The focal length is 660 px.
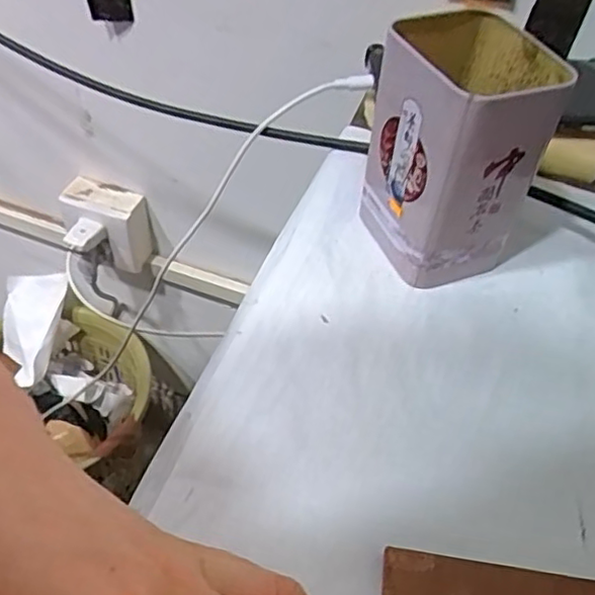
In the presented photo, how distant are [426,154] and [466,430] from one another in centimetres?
12.6

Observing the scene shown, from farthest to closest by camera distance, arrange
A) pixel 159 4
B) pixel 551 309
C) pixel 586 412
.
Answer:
pixel 159 4 → pixel 551 309 → pixel 586 412

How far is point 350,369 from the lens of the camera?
1.025 ft

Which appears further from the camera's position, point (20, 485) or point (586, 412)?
point (586, 412)

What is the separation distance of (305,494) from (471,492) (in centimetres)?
6.9

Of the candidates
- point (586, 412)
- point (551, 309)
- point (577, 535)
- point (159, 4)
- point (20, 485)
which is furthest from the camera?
point (159, 4)

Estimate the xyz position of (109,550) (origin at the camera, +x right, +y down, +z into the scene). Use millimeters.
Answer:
(-55, 74, 193)

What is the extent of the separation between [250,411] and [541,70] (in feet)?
0.66

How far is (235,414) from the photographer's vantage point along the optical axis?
0.967 ft

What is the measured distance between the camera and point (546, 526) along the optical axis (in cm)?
26.4

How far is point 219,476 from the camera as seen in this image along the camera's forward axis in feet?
0.90

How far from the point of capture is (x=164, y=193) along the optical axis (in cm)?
71.0

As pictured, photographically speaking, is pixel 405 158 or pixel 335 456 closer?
pixel 335 456

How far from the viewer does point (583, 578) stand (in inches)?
9.83

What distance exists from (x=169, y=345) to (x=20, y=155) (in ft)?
0.99

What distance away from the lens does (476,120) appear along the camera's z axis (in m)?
0.27

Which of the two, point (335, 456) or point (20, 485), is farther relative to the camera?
point (335, 456)

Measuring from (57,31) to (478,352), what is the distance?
18.95 inches

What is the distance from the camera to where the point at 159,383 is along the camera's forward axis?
99.7cm

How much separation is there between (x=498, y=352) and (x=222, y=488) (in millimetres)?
149

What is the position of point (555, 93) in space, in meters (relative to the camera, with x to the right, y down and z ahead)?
(0.106, -0.084, 0.274)

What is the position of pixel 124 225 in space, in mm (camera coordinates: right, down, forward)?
(-183, -77, 699)

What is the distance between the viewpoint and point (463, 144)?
11.05 inches
